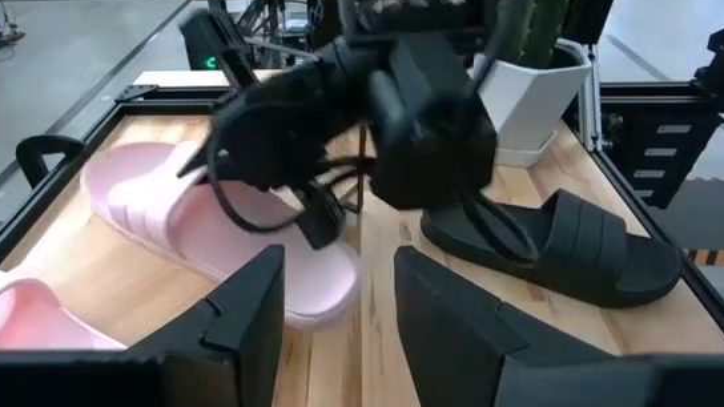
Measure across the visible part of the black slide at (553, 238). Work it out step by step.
Actual size ~ 9.7 cm
Edge pixels: (538, 284), (569, 193)
Size in the image = sqrt((569 - 538)**2 + (284 - 193)**2) = 96 px
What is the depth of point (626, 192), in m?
0.541
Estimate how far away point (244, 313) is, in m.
0.070
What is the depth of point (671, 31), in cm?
317.2
